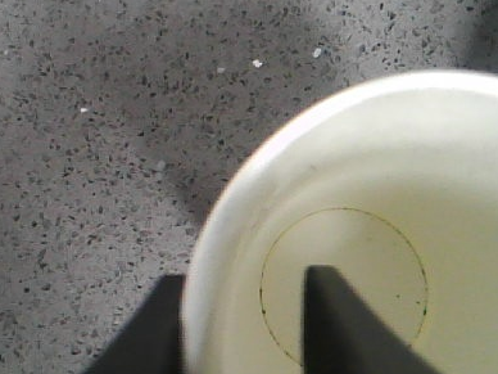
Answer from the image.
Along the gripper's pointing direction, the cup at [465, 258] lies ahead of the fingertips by 0.039 meters.
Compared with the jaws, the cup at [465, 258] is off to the right.
